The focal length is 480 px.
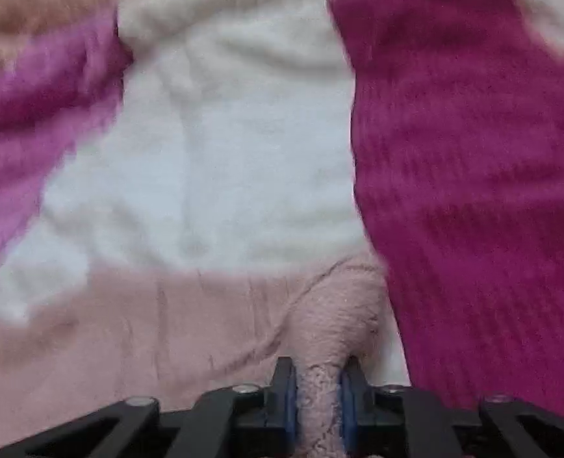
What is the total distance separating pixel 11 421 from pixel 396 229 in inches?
8.04

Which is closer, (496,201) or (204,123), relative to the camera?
(496,201)

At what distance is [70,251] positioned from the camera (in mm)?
303

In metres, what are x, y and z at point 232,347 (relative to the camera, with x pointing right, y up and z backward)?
(-0.020, -0.047, -0.190)

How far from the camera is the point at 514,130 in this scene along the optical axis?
0.25m

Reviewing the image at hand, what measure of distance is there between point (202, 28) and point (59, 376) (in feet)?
1.49

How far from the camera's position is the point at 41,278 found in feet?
0.95

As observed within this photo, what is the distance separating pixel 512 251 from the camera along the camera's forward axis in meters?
0.18

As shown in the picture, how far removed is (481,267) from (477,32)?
28.6cm

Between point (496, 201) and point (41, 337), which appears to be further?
point (41, 337)

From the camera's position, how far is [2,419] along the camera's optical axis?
192 millimetres

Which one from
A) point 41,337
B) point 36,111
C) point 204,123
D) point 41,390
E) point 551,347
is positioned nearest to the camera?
point 551,347

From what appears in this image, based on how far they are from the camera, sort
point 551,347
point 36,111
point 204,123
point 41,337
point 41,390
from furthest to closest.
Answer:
point 36,111
point 204,123
point 41,337
point 41,390
point 551,347

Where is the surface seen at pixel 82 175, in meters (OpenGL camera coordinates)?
(-0.177, 0.048, -0.401)

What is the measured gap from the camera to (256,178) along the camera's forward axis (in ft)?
0.99

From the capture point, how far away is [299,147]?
325mm

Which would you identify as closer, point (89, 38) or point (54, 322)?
point (54, 322)

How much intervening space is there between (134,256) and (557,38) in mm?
371

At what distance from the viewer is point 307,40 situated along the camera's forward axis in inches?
17.76

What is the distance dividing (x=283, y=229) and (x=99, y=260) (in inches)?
4.59

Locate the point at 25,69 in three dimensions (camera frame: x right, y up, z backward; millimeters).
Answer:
(-376, 234, -606)

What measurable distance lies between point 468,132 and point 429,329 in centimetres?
14.1

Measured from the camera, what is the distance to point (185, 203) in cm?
30.0
